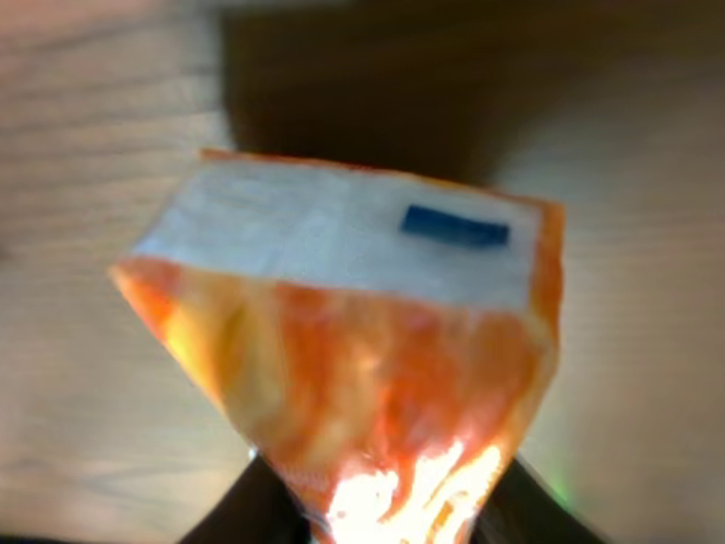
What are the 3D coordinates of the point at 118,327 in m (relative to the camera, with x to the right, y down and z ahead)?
(-0.066, 0.015, 0.133)

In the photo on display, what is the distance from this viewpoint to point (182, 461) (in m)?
0.215

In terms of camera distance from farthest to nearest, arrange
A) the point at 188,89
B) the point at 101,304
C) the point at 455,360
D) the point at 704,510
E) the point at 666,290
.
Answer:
1. the point at 704,510
2. the point at 101,304
3. the point at 666,290
4. the point at 188,89
5. the point at 455,360

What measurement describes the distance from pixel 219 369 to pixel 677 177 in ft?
0.250

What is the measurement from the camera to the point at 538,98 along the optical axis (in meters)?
0.071

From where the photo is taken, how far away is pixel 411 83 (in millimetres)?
71

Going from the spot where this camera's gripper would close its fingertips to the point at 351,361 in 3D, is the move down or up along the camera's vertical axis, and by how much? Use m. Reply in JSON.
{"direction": "up", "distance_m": 0.024}

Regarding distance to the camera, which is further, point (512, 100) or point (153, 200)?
point (153, 200)

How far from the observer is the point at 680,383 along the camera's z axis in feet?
0.411

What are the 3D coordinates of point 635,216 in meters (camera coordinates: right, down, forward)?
(0.048, -0.010, 0.086)

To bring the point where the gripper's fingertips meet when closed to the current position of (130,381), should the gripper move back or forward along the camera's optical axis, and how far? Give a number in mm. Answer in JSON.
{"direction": "forward", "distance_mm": 64}

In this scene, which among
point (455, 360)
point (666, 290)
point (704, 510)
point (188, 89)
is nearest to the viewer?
point (455, 360)

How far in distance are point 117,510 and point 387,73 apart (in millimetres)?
328

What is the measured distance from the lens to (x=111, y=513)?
30.6 cm

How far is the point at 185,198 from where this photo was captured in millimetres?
66

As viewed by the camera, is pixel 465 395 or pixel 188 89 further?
pixel 188 89

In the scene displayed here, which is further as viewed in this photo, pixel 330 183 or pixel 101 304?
pixel 101 304

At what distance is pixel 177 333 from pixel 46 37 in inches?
1.95

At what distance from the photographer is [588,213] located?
8.6 cm

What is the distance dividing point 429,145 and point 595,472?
0.154 meters

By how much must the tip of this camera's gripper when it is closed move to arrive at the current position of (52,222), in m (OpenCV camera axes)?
(-0.067, -0.045, 0.009)

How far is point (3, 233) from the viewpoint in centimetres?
10.8

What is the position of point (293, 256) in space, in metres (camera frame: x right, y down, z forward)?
(-0.008, -0.002, 0.059)

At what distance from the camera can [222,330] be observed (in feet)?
0.195

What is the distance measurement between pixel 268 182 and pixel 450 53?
0.031 m

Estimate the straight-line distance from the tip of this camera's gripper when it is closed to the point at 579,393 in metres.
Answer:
0.071

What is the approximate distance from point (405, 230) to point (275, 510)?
0.040 m
